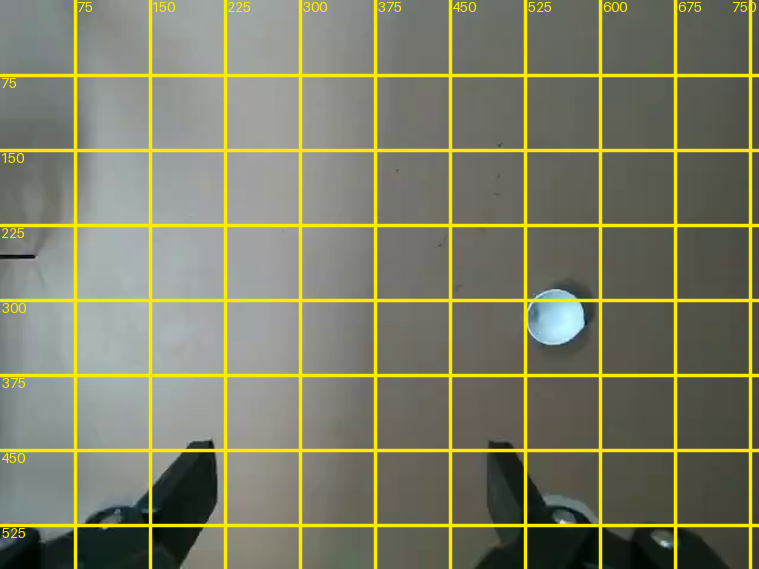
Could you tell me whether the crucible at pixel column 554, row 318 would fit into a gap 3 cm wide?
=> no
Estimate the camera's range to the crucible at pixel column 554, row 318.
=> roughly 54 cm
